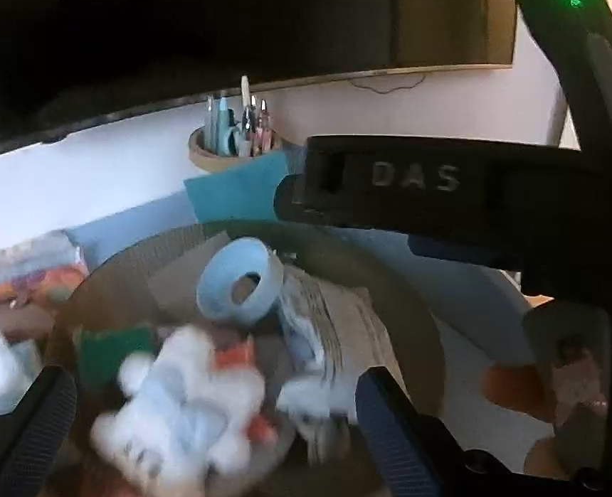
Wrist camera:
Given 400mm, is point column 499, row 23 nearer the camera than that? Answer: no
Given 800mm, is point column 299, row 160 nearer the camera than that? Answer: yes
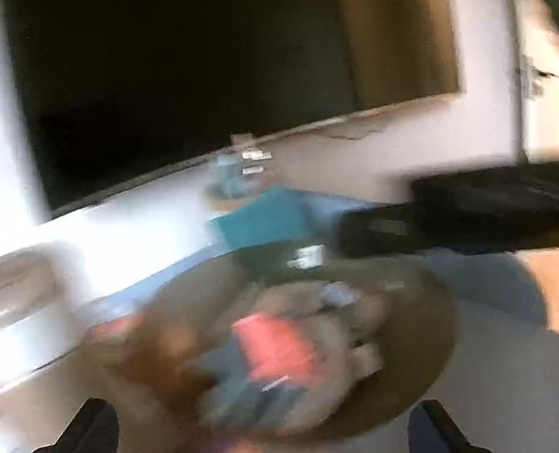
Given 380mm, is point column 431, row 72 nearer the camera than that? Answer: no
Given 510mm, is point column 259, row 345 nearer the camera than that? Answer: yes
